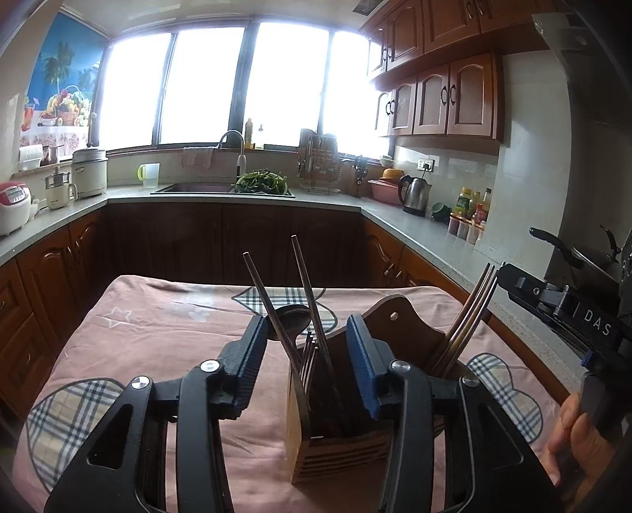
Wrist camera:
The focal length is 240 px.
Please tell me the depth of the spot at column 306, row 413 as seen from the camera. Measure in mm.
122mm
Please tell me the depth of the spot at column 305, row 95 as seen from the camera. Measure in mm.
1631mm
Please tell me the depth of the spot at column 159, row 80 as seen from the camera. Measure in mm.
1331mm
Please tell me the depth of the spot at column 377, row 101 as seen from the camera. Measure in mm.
1514mm
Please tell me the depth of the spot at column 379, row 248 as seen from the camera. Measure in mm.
1055mm
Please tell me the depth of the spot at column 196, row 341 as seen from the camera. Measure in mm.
328mm
